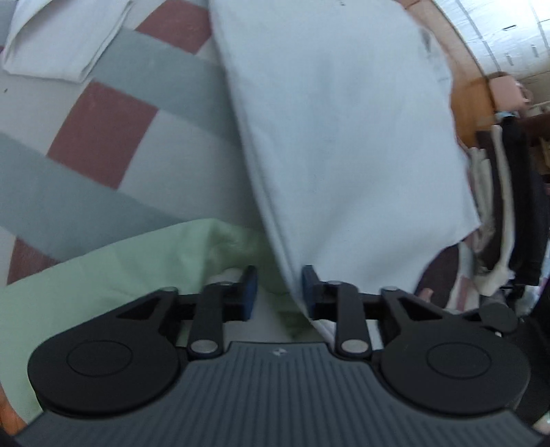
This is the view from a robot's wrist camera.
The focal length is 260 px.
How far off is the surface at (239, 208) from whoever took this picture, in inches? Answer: 7.6 in
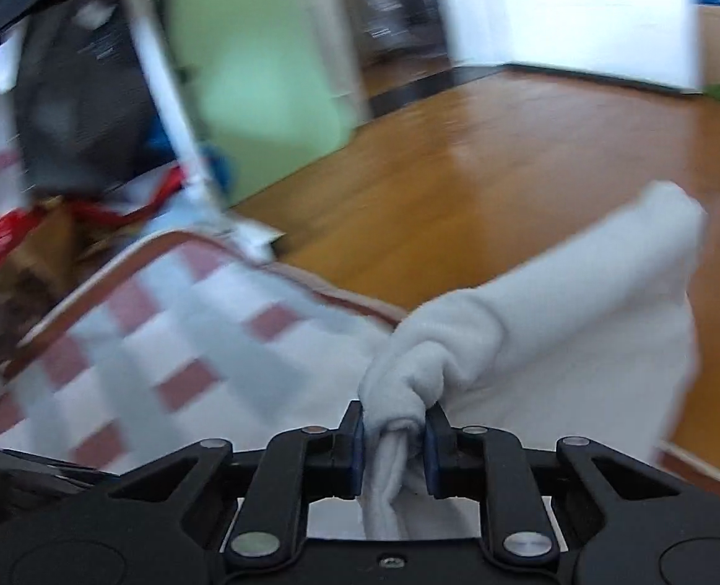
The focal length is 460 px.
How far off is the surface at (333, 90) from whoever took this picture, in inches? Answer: 38.0 in
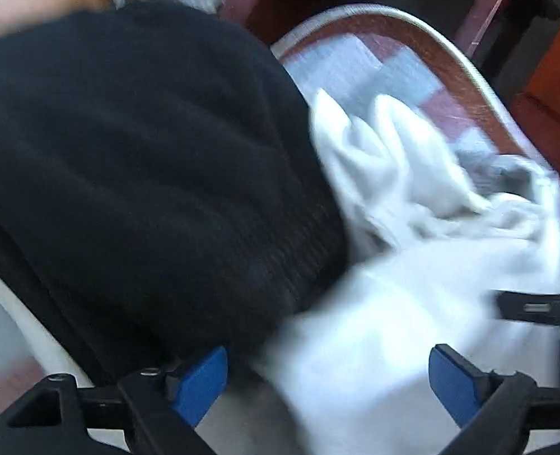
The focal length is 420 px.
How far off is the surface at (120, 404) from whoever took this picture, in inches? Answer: 3.3 in
